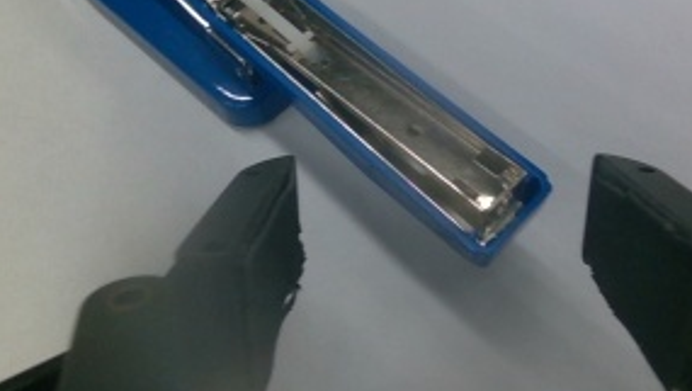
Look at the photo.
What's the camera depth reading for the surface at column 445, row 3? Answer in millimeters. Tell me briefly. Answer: Its depth is about 178 millimetres.
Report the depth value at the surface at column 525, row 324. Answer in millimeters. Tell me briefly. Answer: Close to 134 millimetres.
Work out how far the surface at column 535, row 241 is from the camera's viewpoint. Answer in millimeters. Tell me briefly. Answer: Close to 142 millimetres.
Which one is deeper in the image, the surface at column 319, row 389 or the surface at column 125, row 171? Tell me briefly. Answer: The surface at column 125, row 171 is the farther one.
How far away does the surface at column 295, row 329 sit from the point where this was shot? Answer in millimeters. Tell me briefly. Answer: Looks like 142 millimetres.
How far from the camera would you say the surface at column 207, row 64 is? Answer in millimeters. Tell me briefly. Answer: Estimated at 167 millimetres.
